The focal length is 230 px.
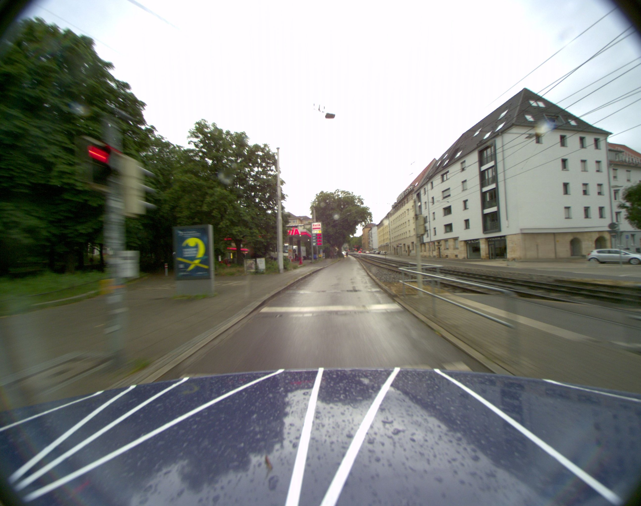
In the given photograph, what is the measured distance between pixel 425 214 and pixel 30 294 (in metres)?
54.0

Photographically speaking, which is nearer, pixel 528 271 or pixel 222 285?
pixel 222 285

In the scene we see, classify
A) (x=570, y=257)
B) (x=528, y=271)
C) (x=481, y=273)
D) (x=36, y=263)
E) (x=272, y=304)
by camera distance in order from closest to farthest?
(x=272, y=304)
(x=481, y=273)
(x=528, y=271)
(x=570, y=257)
(x=36, y=263)

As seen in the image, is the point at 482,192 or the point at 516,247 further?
the point at 482,192

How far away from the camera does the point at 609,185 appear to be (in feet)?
100

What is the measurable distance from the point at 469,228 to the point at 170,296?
39560mm

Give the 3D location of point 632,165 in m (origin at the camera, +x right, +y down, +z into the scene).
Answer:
(44.84, -13.01, 32.52)

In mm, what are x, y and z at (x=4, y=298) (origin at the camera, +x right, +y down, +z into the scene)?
(-9626, 1299, 6828)

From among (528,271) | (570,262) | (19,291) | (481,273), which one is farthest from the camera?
(570,262)

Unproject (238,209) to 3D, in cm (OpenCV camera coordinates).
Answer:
(-639, -354, 1718)

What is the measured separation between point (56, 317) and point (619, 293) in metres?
18.4

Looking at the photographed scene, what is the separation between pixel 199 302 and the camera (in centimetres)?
753

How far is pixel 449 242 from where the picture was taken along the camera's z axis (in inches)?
1591

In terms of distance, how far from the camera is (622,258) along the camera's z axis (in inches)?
817

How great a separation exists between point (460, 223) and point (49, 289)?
1727 inches

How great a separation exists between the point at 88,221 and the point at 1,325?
1281 centimetres

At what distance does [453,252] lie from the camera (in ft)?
129

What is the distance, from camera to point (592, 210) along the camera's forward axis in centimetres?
2950

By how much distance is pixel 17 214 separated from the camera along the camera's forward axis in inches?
485

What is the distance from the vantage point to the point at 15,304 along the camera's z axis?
6.79 m

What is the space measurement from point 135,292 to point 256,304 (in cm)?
723

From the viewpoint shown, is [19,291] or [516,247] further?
[516,247]

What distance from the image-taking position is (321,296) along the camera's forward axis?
30.0 ft
